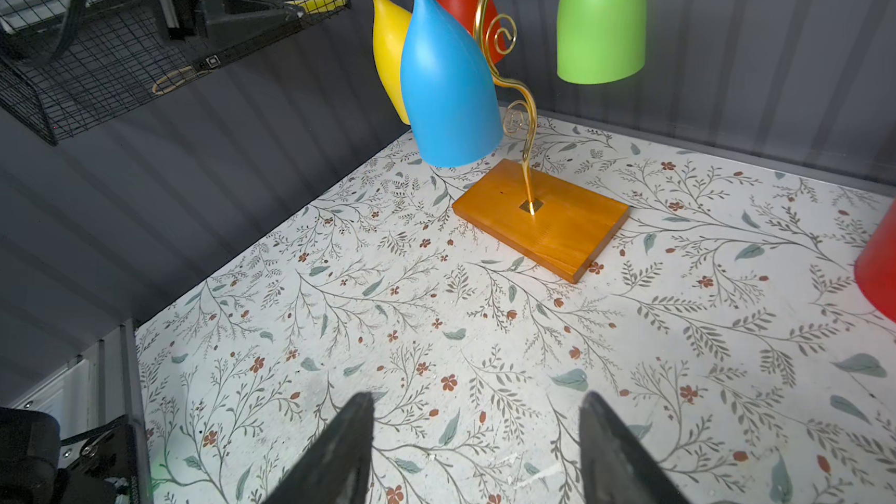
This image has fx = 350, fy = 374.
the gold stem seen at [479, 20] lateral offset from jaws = Right by 7 millimeters.
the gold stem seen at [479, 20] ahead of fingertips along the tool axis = 295 millimeters.
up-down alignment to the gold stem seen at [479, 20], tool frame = Up by 89 millimeters.
